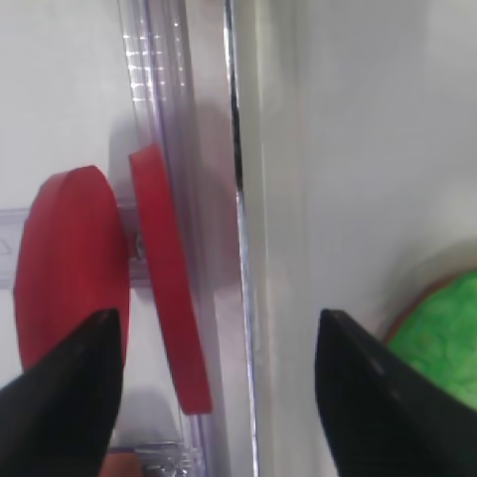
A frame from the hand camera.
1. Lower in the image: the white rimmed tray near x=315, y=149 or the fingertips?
the fingertips
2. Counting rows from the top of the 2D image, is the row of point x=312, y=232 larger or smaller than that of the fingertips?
smaller
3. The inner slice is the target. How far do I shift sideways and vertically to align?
1.2 cm to the left, 1.4 cm up
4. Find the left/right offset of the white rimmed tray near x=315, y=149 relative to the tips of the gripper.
3.6 cm to the right
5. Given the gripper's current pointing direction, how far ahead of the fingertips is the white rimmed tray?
7.5 cm
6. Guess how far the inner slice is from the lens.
11.2 cm
